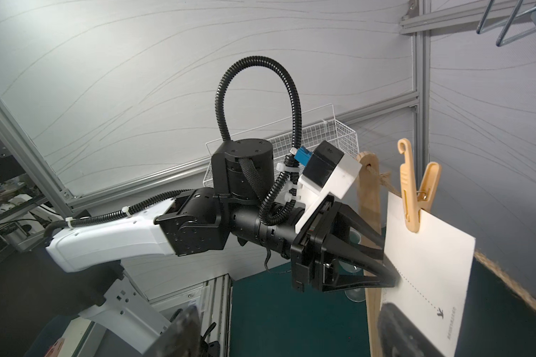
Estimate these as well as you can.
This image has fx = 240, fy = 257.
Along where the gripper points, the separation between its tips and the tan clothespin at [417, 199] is 11cm.
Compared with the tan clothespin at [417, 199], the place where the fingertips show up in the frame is lower.
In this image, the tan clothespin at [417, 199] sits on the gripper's right.
